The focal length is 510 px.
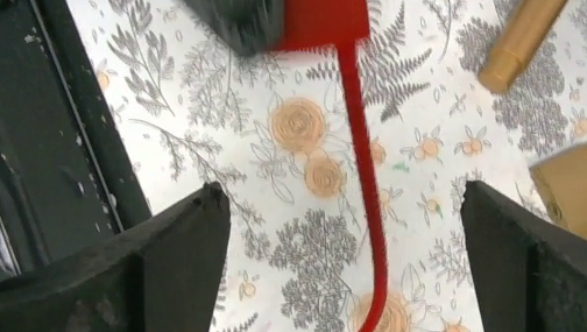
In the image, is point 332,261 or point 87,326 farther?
point 332,261

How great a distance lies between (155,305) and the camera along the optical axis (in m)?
0.099

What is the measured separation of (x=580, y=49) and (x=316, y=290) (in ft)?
0.943

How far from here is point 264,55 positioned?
0.384 feet

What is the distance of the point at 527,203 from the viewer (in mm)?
364

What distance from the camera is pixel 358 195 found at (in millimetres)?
356

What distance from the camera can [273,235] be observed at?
34.8cm

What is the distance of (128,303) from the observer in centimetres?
8.8

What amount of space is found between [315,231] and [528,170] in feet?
0.554

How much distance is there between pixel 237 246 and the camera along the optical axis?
1.135ft

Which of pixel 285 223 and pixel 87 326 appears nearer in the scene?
pixel 87 326

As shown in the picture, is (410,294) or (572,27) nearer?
(410,294)

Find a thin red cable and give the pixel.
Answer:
(361,147)

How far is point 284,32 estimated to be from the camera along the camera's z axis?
0.116m

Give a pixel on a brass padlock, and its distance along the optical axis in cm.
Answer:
(580, 189), 35.2 cm

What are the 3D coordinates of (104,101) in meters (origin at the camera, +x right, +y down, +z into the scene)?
(-0.127, -0.044, 0.355)

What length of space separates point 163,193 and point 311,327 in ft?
0.434

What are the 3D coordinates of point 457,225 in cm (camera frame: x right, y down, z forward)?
(11.9, 4.3, 35.8)

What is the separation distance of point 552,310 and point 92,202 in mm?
312
